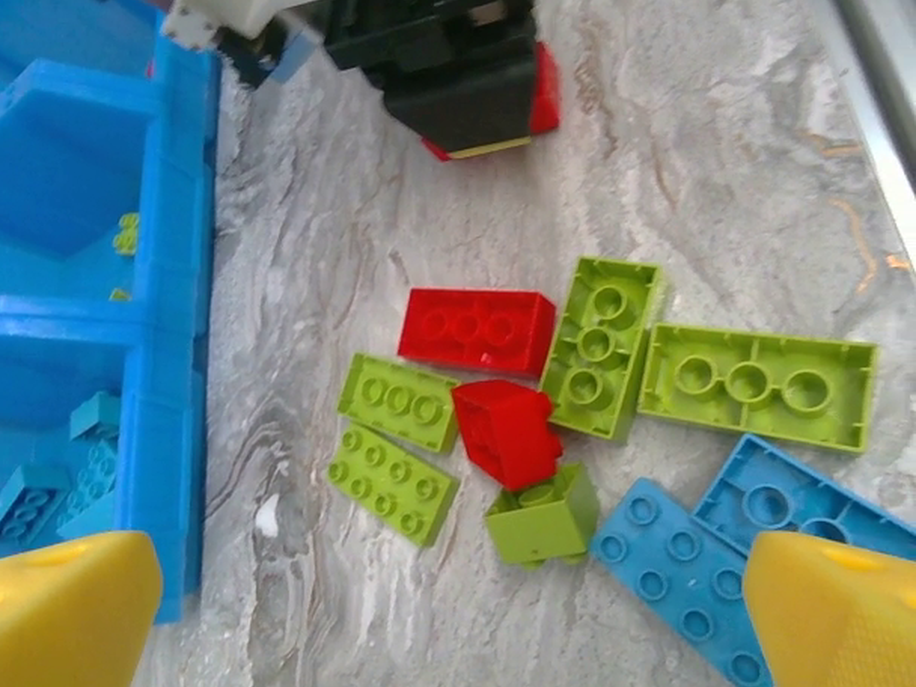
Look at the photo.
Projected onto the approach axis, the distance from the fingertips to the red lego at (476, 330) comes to 154 millimeters.
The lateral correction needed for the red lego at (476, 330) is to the right.
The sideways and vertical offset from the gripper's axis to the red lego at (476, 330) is 12 millimeters right and 28 millimeters down.
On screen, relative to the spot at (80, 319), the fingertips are lower.
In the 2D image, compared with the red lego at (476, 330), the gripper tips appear lower.
